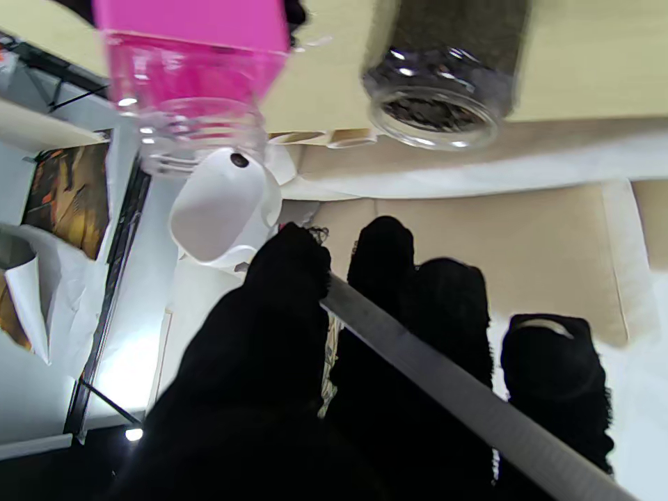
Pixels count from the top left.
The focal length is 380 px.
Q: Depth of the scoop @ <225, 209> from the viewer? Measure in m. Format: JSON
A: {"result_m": 0.142}
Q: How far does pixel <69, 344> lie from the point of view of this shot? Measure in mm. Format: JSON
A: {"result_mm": 2004}
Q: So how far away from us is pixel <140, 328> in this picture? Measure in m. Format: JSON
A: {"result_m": 2.567}
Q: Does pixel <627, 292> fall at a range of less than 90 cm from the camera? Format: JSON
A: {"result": true}
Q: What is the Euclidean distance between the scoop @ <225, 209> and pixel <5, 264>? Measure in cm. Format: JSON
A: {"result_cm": 221.6}
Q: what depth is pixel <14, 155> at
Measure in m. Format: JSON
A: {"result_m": 2.211}
